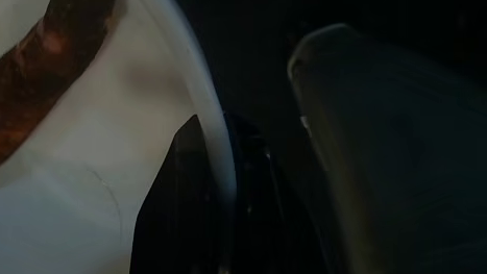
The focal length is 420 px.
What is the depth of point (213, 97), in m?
0.08
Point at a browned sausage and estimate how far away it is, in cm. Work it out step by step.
Position in the image: (26, 82)
Opposite edges: (6, 53), (62, 95)
Span in pixels = √((62 - 6)² + (95 - 53)²) = 70 px
Real span ≈ 2.1 cm
Depth = focal length × real span / span in pixels = 420 × 2.1 / 70 = 12.6 cm
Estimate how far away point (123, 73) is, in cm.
12.5
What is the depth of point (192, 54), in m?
0.08
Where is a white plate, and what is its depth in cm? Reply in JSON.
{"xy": [8, 181], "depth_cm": 15.5}
